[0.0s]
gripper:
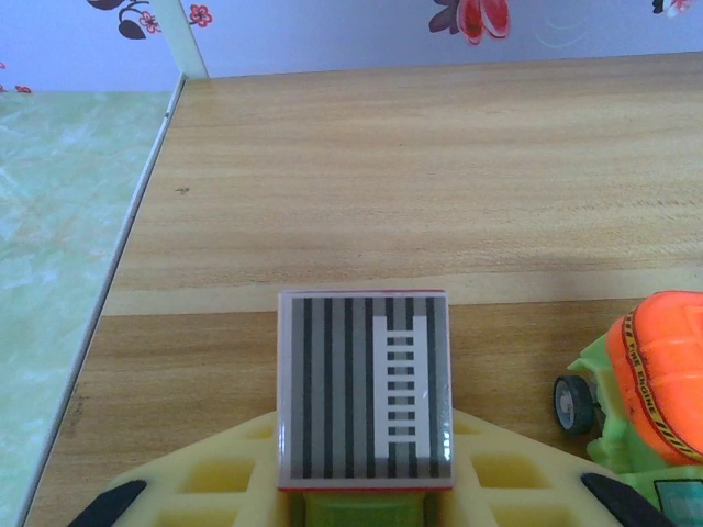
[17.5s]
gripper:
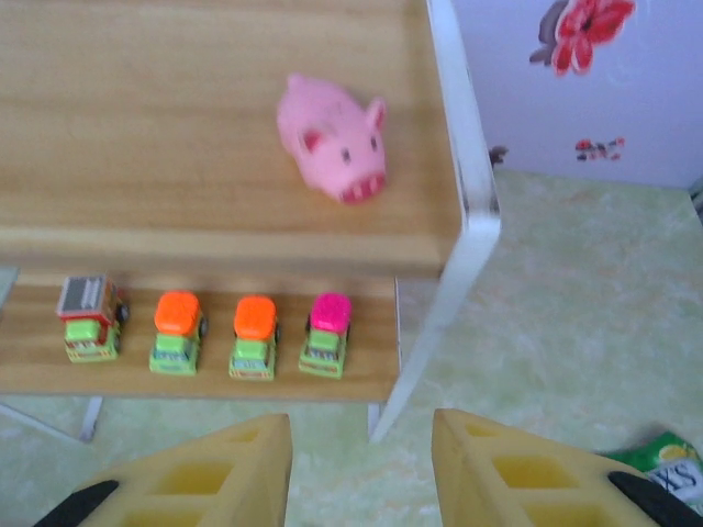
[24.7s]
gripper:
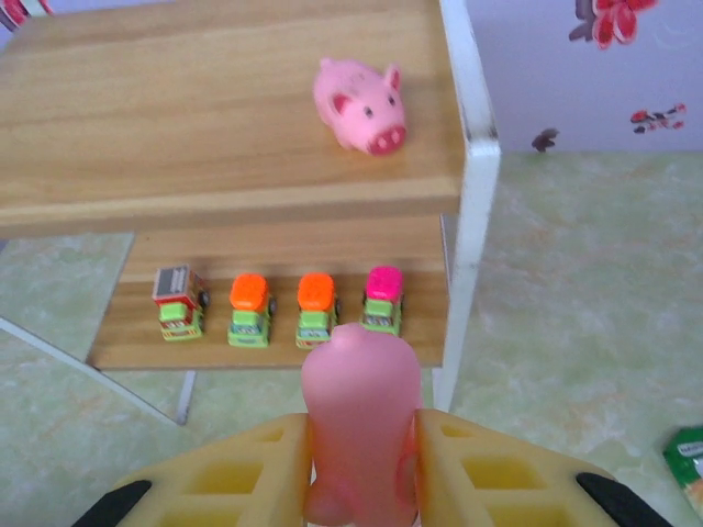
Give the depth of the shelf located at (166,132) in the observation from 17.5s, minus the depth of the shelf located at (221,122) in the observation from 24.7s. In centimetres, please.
-4.1 cm
